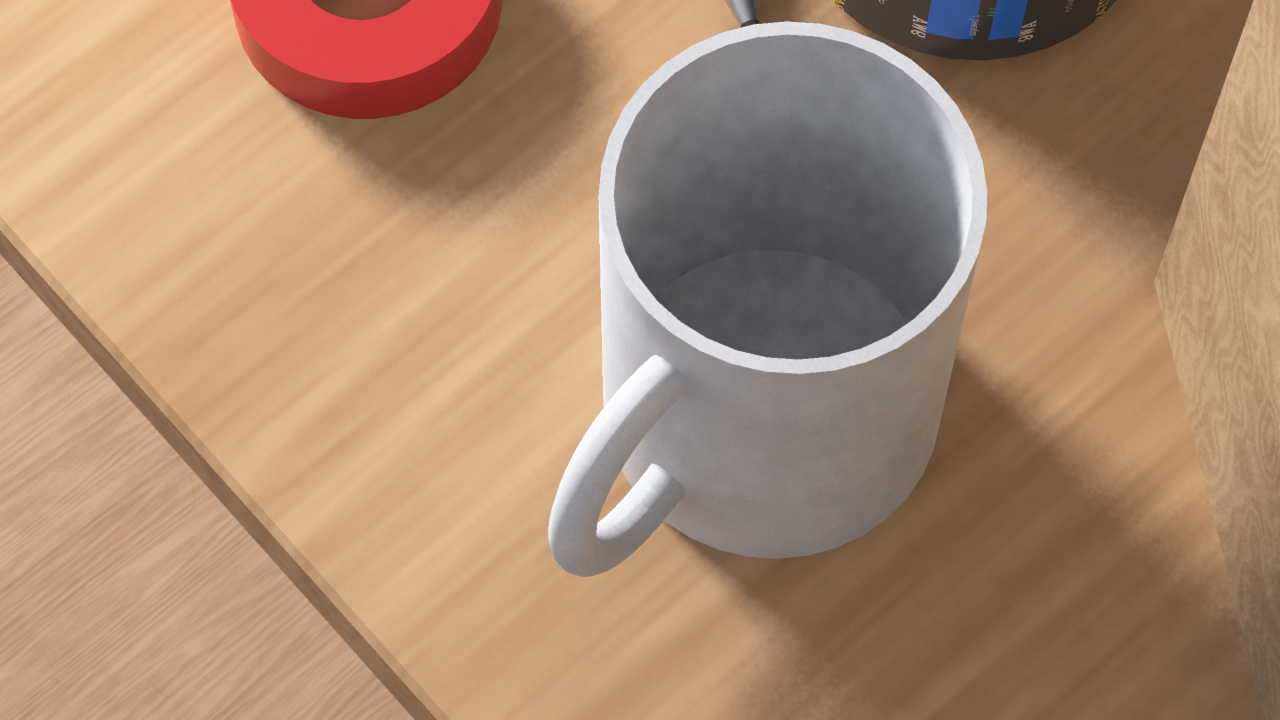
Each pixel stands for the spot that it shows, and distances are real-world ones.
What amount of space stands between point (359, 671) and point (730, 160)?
79.0 centimetres

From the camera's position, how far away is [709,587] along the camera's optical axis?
0.761 metres

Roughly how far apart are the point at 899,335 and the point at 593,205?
0.493 feet

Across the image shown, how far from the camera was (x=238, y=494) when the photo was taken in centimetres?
77.1

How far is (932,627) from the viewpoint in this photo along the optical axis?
758 millimetres

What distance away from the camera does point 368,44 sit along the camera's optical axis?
792mm

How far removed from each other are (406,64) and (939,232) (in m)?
0.143

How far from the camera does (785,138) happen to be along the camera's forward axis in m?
0.734

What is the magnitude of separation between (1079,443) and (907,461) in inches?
2.13

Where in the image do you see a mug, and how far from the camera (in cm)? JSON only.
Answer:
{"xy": [773, 256], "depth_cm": 78.8}

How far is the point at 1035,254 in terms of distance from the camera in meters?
0.793

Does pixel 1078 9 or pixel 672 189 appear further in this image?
pixel 1078 9

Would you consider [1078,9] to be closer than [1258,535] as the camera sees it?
No

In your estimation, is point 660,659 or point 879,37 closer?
point 660,659

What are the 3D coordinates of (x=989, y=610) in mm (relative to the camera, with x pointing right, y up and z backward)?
(79, -56, -759)

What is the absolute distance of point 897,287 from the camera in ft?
2.538

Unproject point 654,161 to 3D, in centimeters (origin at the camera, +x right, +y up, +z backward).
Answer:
(0.3, 4.2, -71.5)

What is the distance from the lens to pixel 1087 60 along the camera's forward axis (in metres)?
0.812
